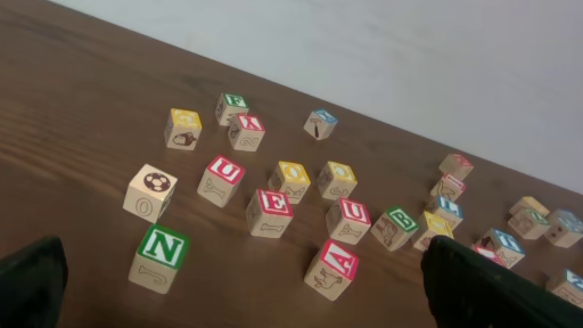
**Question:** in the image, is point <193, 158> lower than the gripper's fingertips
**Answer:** No.

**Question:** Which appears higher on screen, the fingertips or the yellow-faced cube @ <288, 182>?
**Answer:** In the picture, the yellow-faced cube @ <288, 182> appears higher than the fingertips.

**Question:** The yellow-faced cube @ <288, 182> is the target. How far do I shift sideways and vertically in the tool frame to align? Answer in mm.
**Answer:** Move 46 mm right and 139 mm down.

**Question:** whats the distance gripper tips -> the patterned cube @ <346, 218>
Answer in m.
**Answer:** Roughly 0.278 m.

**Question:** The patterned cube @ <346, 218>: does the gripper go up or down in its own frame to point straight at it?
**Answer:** The gripper should go down.

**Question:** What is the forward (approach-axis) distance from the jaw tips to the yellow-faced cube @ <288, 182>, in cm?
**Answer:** About 23.4 cm.

